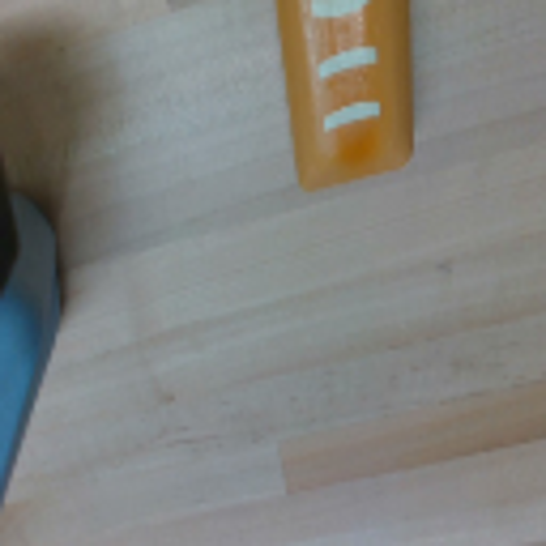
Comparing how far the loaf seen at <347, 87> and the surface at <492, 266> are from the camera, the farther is the surface at <492, 266>.
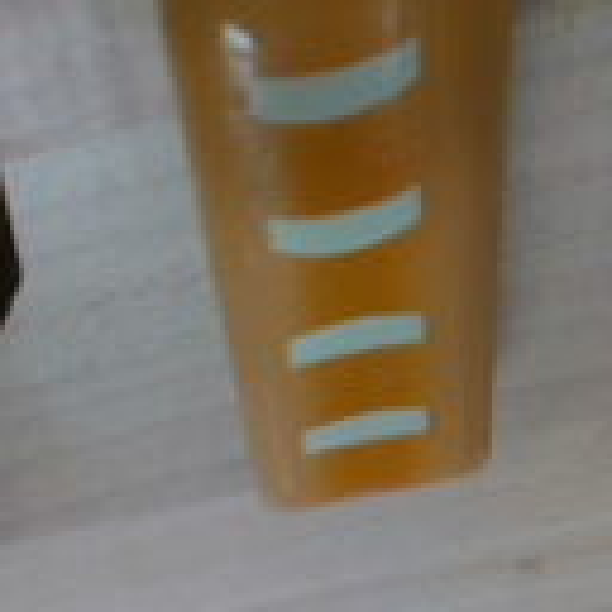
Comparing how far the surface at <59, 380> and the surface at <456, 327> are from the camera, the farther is the surface at <59, 380>.
